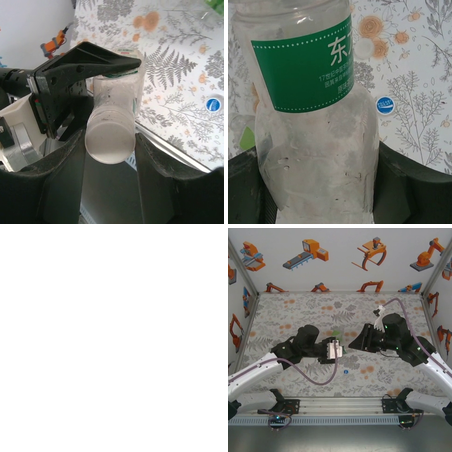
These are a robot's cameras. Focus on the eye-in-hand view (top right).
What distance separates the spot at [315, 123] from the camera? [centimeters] 7.6 cm
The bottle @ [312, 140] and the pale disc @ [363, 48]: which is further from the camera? The pale disc
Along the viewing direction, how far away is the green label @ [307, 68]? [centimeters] 6.3 cm
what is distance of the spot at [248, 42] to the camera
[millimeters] 61 mm
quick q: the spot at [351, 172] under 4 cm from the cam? Nope
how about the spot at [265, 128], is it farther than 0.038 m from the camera Yep
